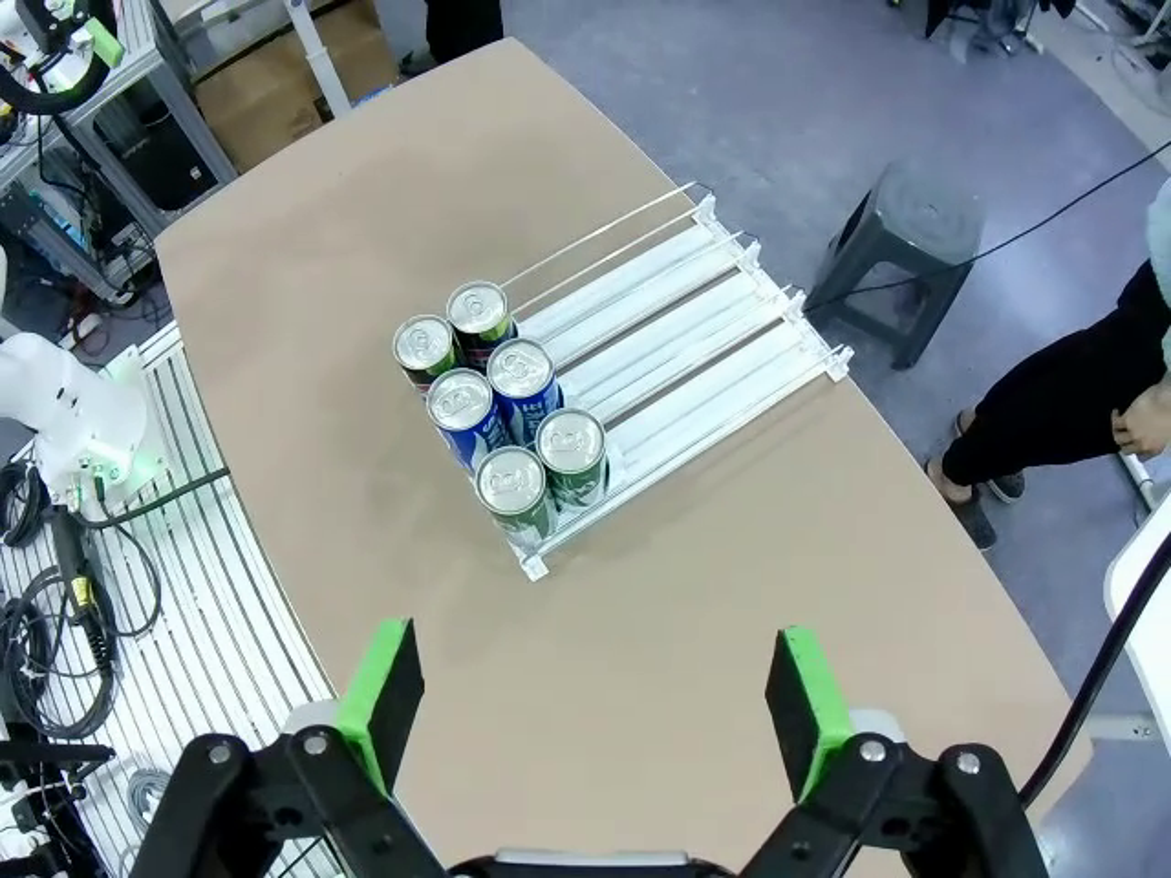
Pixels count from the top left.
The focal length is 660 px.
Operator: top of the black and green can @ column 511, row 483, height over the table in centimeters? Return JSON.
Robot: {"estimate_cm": 14.0}
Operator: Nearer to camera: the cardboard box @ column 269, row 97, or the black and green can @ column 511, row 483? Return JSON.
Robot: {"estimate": "black and green can"}
